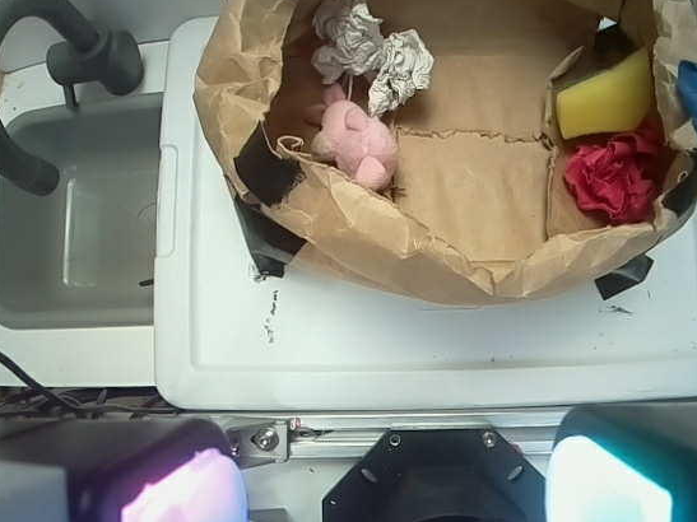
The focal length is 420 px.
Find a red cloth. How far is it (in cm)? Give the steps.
Position in the image: (613, 176)
Edges: (573, 195), (661, 166)
Apparent size = sqrt((661 - 573)^2 + (195 - 166)^2) = 93 px
Physical size ≈ 5.3 cm
Depth = focal length * physical size / apparent size = 420 * 5.3 / 93 = 23.9 cm
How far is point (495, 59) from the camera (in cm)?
29.6
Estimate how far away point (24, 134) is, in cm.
31.6
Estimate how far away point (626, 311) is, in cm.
27.9
